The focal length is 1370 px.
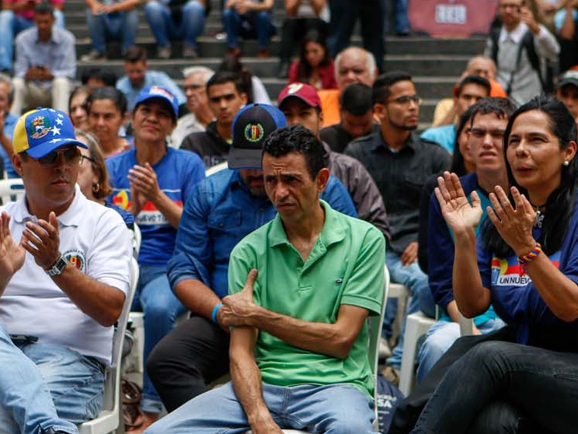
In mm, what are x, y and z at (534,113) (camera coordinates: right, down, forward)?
(816, -344, 4539)

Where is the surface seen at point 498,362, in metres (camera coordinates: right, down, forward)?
(0.66, 0.46, 4.31)

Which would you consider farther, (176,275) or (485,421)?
(176,275)

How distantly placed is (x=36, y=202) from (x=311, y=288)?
1.05 metres

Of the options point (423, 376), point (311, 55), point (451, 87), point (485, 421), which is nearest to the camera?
point (485, 421)

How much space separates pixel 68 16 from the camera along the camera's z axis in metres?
15.1

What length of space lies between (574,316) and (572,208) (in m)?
0.41

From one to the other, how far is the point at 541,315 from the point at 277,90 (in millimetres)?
7904

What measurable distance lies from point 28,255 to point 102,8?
8.29 meters

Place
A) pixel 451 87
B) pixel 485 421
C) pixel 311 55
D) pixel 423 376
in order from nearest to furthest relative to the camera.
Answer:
pixel 485 421
pixel 423 376
pixel 311 55
pixel 451 87

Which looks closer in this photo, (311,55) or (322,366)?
(322,366)

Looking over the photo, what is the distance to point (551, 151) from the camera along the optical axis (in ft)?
14.8

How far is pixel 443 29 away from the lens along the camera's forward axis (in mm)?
13452

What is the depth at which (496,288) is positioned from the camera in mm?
4592

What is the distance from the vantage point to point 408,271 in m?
6.60

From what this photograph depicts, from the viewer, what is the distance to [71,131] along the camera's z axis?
4874 mm

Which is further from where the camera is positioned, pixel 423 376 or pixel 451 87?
pixel 451 87

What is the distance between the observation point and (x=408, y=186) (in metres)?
6.93

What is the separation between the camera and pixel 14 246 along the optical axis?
4.68 meters

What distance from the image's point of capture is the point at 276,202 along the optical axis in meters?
4.81

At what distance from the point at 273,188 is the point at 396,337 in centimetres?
255

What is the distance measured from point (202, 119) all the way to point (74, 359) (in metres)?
4.10

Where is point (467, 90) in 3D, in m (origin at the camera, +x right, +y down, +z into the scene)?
(0.98, -0.69, 7.53)
